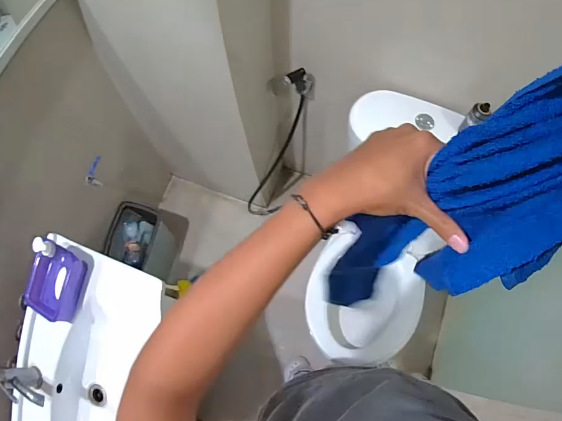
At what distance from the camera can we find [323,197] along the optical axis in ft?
1.021

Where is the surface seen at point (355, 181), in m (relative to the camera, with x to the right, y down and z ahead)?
(0.060, -0.023, 0.308)

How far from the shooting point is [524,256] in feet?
0.870

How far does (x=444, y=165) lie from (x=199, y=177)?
4.310 feet

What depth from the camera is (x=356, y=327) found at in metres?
1.180

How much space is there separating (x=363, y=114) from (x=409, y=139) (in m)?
0.620

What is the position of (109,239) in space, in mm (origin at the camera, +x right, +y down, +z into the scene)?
(-661, 96, 1347)

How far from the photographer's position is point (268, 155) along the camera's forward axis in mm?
1453

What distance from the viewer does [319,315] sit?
1115 millimetres

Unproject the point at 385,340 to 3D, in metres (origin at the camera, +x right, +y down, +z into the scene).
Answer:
(0.308, 0.405, 1.115)

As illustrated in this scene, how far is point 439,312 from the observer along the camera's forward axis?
1442 millimetres

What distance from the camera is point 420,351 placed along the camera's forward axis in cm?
143.4

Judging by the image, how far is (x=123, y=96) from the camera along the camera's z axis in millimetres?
1159

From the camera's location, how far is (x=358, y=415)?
0.342 m
